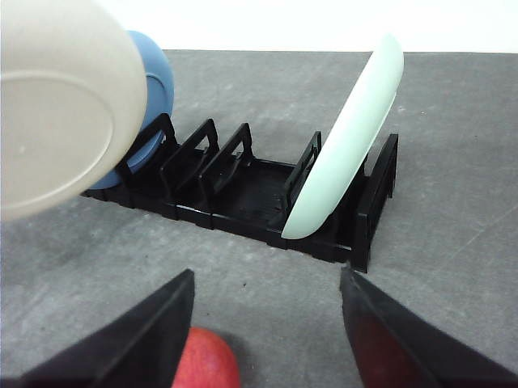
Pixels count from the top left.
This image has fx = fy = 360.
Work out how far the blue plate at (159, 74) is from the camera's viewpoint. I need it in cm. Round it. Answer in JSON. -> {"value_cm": 45}
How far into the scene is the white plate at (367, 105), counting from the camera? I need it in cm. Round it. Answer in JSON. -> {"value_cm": 24}
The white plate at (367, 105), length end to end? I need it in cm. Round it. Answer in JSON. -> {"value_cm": 17}
